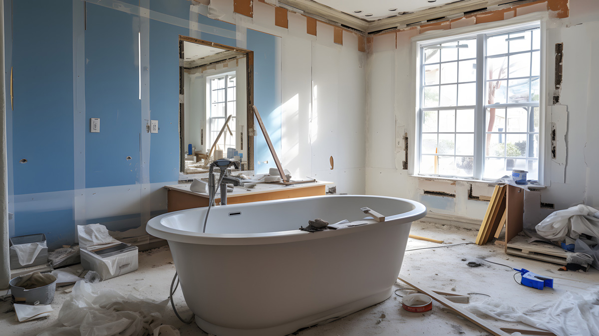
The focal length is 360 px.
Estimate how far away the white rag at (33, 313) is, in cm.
206.8
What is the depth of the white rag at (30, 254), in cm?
252.7
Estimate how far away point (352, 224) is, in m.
2.00
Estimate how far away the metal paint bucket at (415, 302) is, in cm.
225.4
